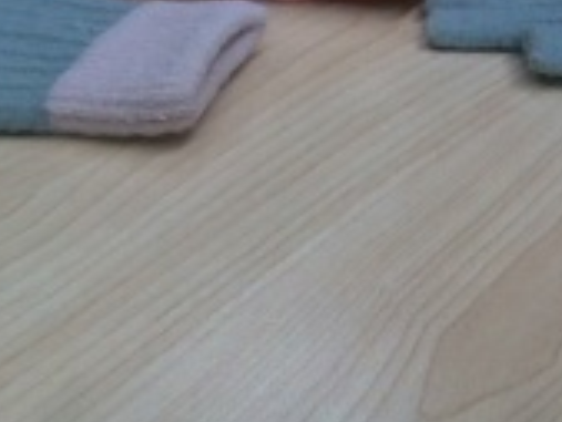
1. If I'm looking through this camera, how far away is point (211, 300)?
7.0 inches, roughly.
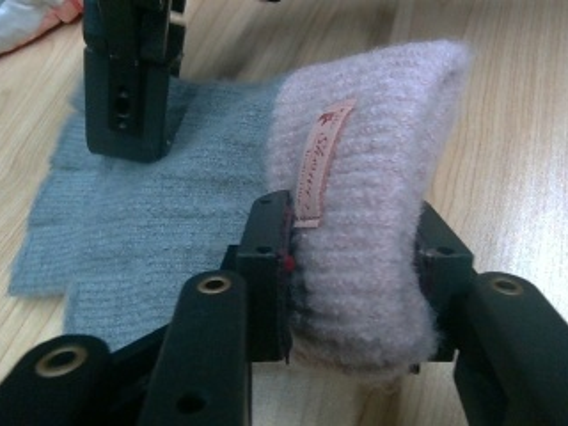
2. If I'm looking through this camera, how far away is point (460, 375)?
2.8 inches, roughly.
